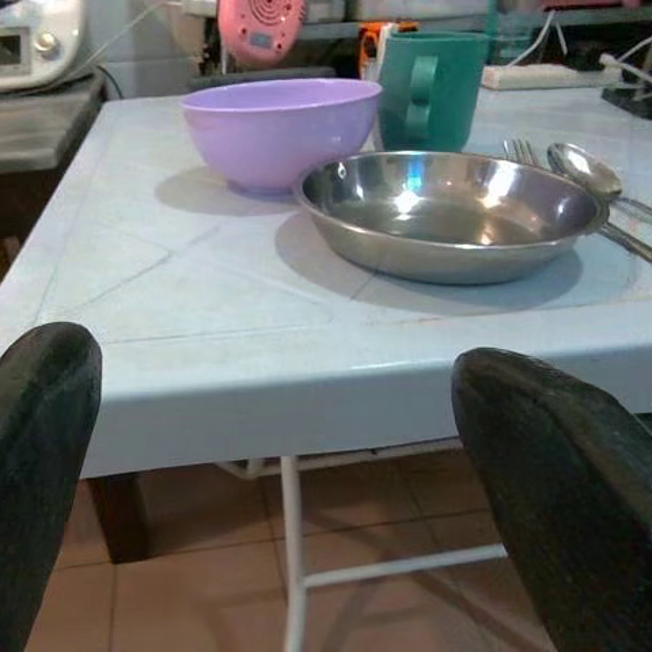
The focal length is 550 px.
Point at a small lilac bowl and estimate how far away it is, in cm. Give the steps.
Location: (260, 132)
Edges: (193, 142), (370, 131)
Apparent span = sqrt((370 - 193)^2 + (142 - 131)^2) = 177 px
Actual span ≈ 12.0 cm
Distance = focal length * actual span / apparent span = 550 * 12.0 / 177 = 37.3 cm
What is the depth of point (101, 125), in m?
0.662
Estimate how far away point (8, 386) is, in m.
0.073
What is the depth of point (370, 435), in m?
0.228
